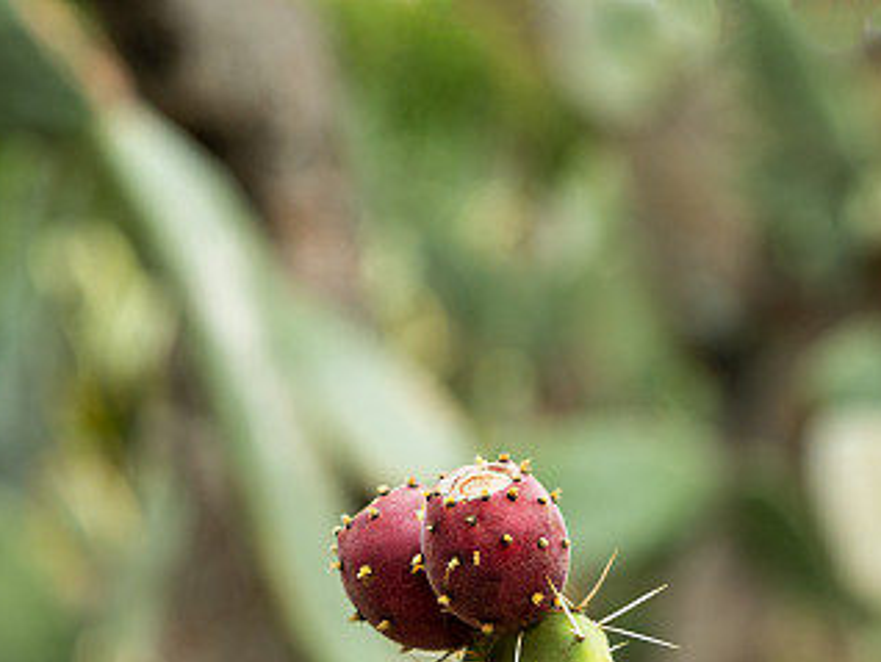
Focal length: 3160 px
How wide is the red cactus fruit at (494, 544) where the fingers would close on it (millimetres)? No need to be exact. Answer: 36 mm or so.
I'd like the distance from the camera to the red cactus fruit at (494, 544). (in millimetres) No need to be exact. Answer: Roughly 787 mm from the viewpoint.
